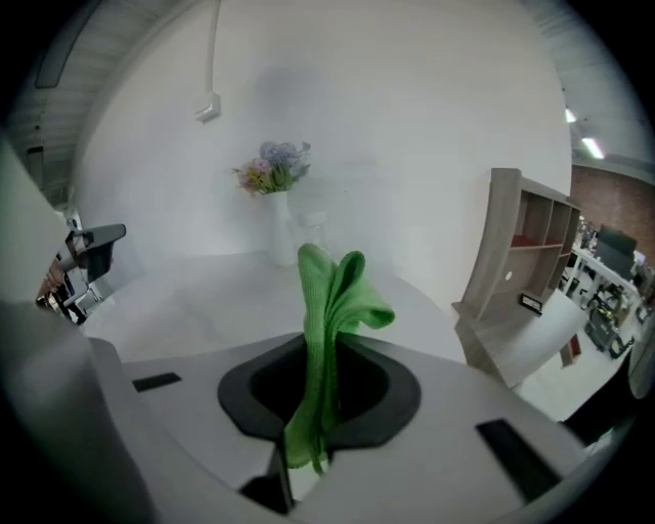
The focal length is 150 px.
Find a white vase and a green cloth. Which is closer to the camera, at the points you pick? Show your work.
White vase: pixel (282, 252), depth: about 40.4 cm
Green cloth: pixel (340, 301), depth: about 10.3 cm
Compare the depths: 10.3 < 40.4
Closer: green cloth
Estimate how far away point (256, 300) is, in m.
0.309
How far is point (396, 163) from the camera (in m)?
0.407
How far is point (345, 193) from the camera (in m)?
0.462
